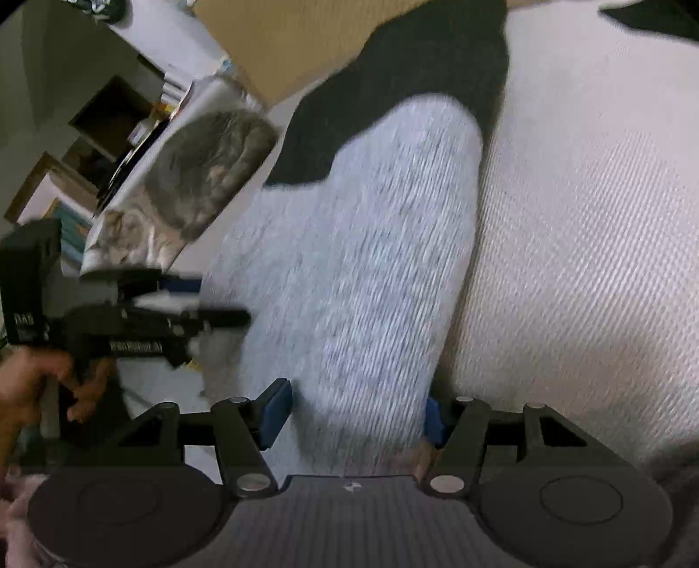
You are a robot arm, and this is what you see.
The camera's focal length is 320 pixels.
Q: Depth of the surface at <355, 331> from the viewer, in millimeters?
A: Its depth is about 160 millimeters.
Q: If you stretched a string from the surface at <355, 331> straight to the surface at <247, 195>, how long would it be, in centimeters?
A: Straight line: 37.5 centimeters.
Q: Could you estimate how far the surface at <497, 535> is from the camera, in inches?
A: About 1.6 inches from the camera.
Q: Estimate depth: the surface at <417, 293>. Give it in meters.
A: Depth: 0.156 meters.
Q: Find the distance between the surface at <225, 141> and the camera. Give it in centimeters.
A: About 48.4 centimeters.
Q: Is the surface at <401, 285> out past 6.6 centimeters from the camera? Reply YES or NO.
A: YES
